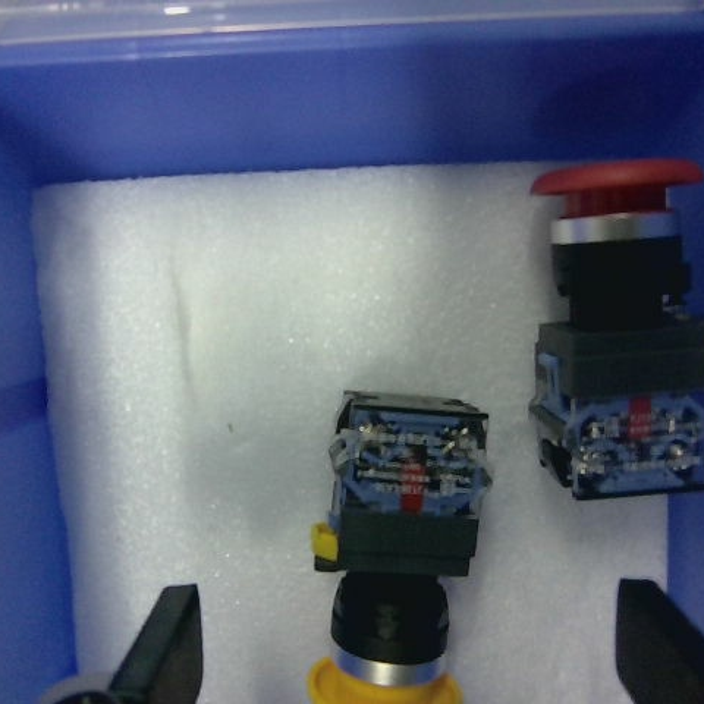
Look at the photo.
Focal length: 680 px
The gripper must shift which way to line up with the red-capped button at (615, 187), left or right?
right

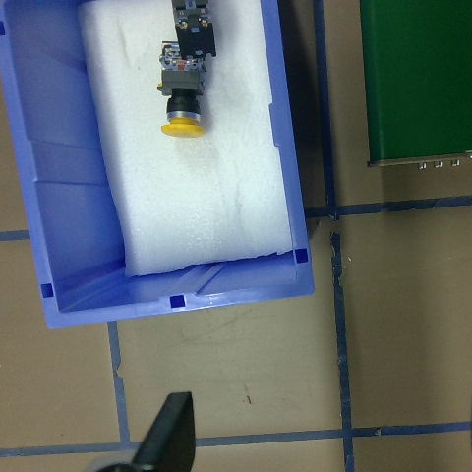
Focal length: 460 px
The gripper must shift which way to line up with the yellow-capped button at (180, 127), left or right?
left

